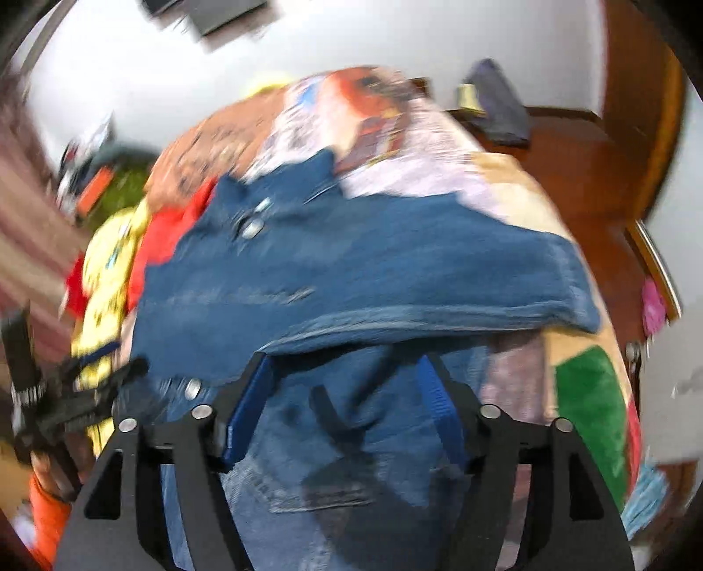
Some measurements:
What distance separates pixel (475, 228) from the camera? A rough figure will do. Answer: It's about 18 cm away.
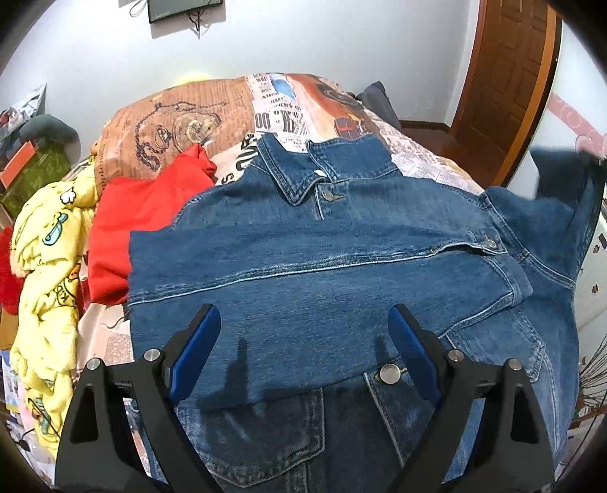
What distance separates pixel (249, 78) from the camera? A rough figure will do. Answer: It's about 59 cm away.
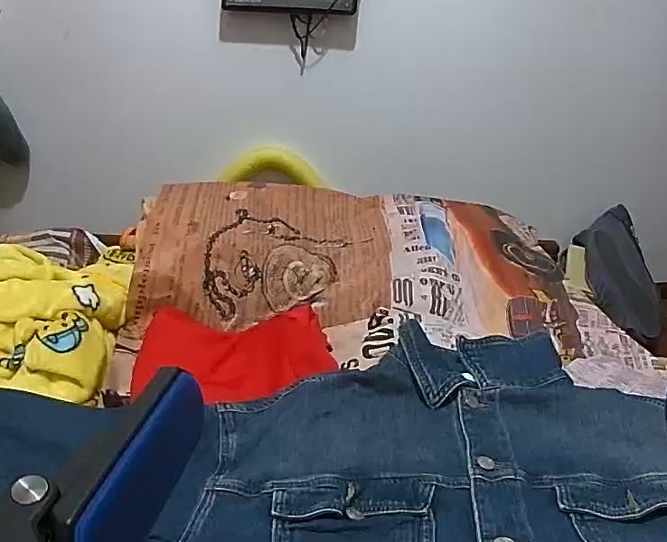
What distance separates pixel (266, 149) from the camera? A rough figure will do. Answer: It's about 170 cm away.
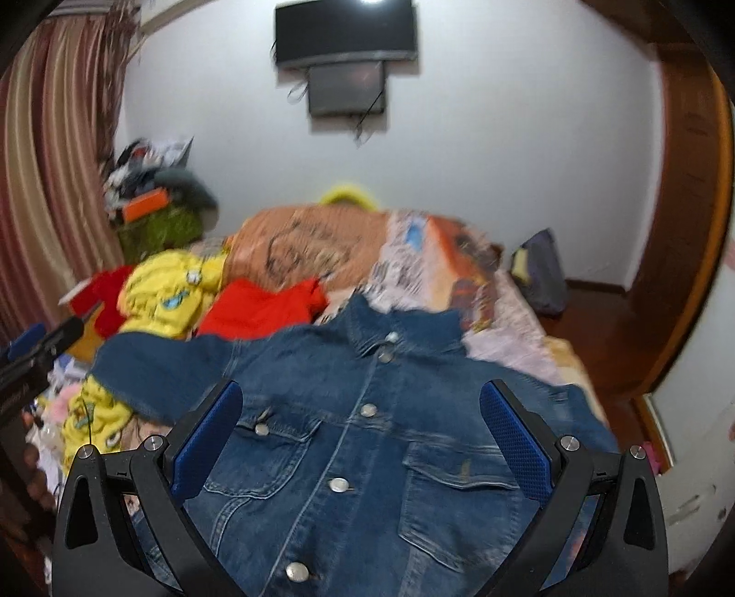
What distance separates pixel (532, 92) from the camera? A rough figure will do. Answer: It's about 97 cm away.
